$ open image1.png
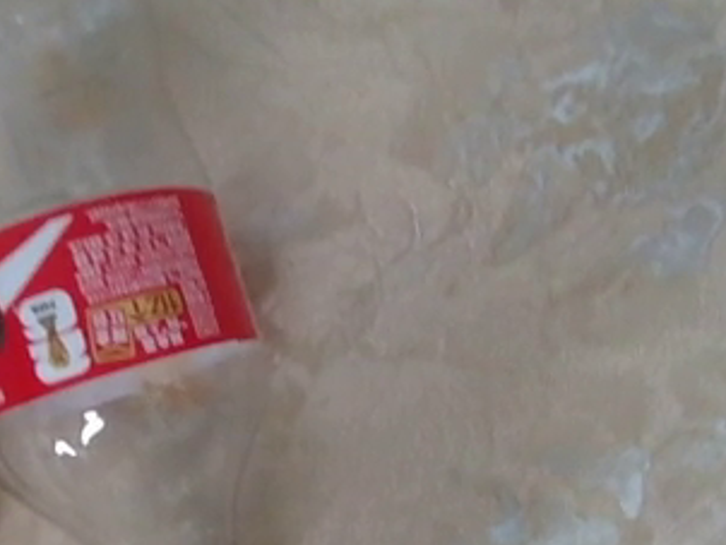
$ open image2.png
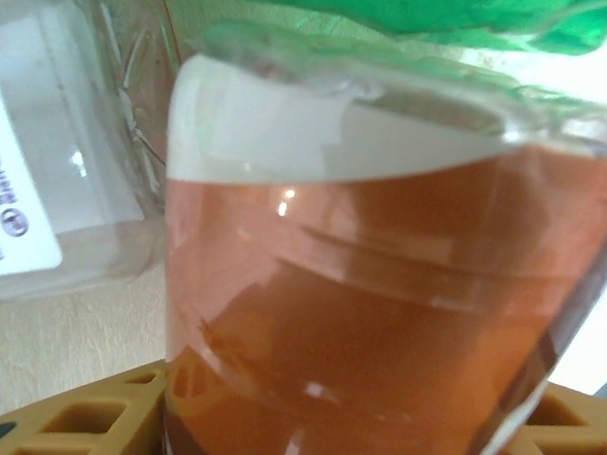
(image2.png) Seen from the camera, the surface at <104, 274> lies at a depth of 5 in.
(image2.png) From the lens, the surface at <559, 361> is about 4 in away.
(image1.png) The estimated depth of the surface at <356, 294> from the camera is 8 in.
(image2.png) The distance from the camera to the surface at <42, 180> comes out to 3 in.
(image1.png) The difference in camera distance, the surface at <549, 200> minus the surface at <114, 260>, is 2 in.
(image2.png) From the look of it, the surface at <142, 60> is 4 in from the camera.
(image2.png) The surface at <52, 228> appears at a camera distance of 3 in.
